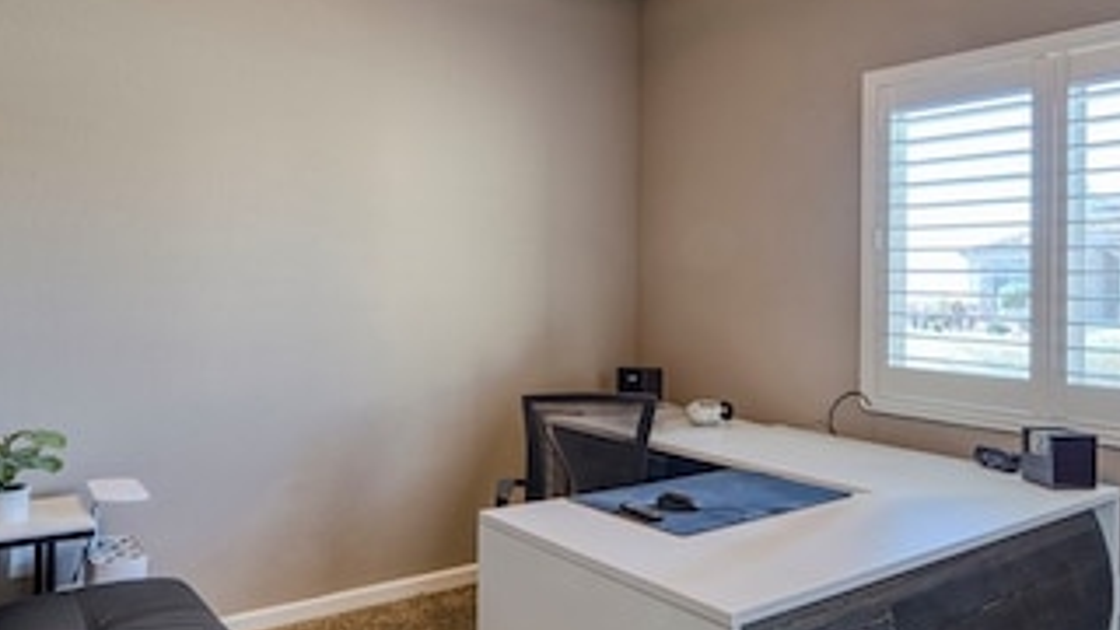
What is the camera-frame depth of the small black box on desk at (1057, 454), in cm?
233.0
